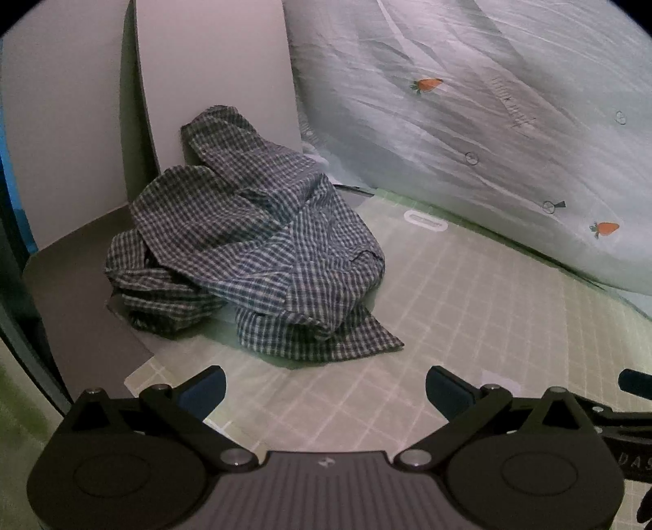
1. depth from camera for the gridded green mat near x=468, y=326
Don't use digits.
thirty-nine centimetres
2. What distance separates the crumpled blue-and-white checked garment near x=248, y=248 from the camera? Don't use digits.
thirty-nine centimetres
3. Please report the distance between the lens and the spot at x=225, y=308. Don't use digits.
thirty-seven centimetres
4. What distance separates the spot at x=228, y=206 from the camera? Don't use digits.
forty-four centimetres
5. Is distance camera to the spot at x=382, y=191 smaller than 28 centimetres?
no
6. Say the depth of the spot at x=328, y=250. Don't use digits.
forty-three centimetres
